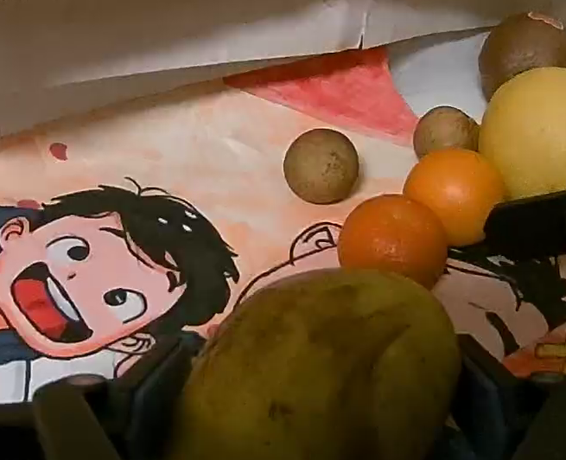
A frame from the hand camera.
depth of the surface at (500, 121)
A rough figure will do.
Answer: In this image, the depth of the surface at (500, 121) is roughly 219 mm.
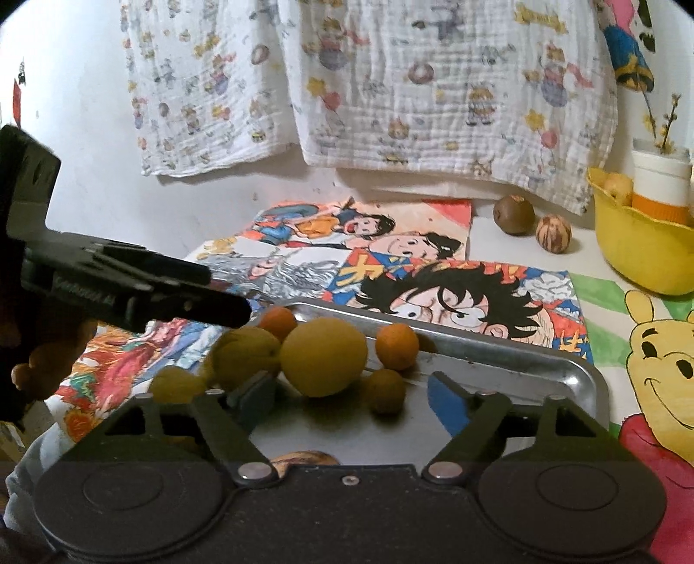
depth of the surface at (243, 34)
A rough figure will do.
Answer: In this image, the depth of the surface at (243, 34) is roughly 392 mm.
